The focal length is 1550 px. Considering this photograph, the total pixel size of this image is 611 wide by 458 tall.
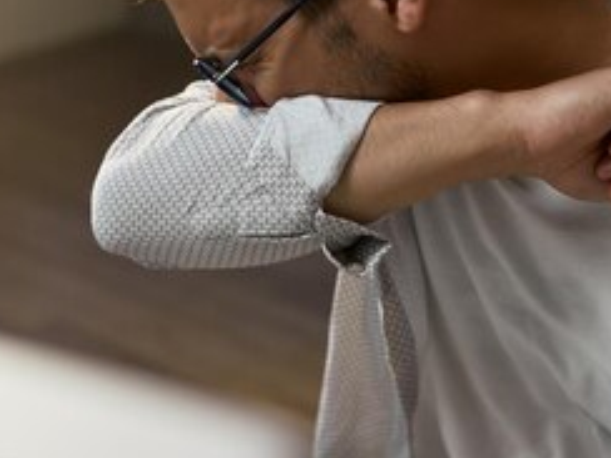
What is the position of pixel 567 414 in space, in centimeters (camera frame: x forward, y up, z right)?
(118, -14, 20)

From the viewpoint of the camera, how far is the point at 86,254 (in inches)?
139

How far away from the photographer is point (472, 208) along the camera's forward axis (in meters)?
1.17

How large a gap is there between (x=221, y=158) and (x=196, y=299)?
2241 mm

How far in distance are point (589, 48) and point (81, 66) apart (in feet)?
12.6

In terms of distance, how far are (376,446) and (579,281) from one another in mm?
216

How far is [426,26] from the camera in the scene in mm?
1096

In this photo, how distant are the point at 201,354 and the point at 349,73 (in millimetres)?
2007

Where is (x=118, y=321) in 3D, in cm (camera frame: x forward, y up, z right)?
(322, -19, -38)

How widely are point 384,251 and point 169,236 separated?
6.8 inches

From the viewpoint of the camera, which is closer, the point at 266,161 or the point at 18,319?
the point at 266,161

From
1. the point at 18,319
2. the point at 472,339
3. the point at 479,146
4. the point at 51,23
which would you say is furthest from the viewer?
the point at 51,23

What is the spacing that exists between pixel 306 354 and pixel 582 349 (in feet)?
6.39

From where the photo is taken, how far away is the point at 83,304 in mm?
3301

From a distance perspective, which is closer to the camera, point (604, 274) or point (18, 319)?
point (604, 274)

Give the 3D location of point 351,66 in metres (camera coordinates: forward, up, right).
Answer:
(1.12, 0.12, 0.03)

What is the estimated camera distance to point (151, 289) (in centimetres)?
336

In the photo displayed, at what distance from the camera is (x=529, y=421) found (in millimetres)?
1204

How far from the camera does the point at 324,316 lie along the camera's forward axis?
3230 mm

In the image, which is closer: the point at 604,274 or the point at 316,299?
the point at 604,274

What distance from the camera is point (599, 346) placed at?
1.14m

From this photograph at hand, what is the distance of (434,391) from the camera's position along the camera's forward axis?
1.24 meters

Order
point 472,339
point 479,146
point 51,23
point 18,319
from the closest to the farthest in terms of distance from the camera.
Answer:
1. point 479,146
2. point 472,339
3. point 18,319
4. point 51,23
